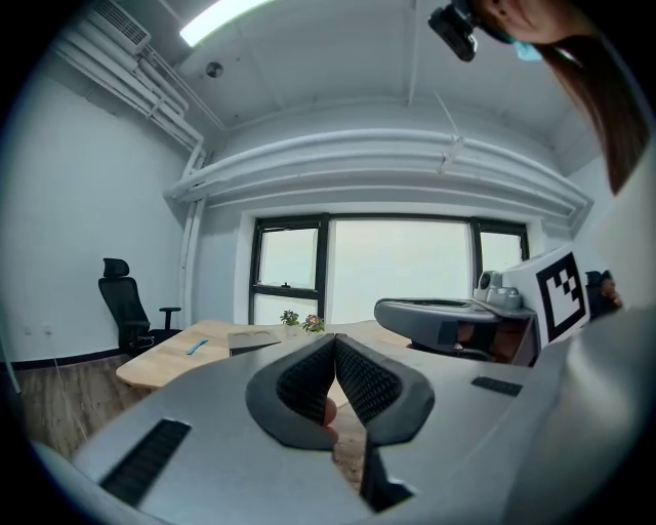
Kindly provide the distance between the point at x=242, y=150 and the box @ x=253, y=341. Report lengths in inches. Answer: Around 86.5 inches.
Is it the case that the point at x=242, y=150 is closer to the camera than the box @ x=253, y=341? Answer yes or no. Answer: No
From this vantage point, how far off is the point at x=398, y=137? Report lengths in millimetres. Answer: It's about 786 millimetres away.
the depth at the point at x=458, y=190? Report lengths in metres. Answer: It's about 1.133 metres away.
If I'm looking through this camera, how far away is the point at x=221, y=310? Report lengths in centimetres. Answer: It's 154.2 centimetres away.
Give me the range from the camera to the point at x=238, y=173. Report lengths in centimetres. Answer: It's about 124.3 centimetres away.
